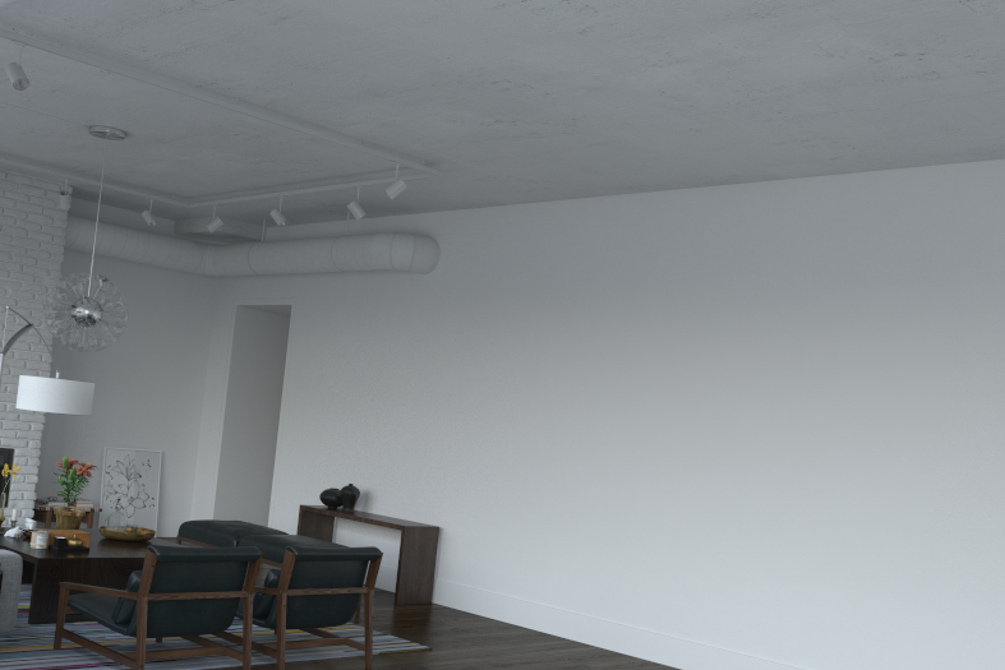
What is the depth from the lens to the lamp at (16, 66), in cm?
575.7
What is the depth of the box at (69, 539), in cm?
729.4
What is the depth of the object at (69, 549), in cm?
714.0
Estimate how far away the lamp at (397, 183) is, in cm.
755.4
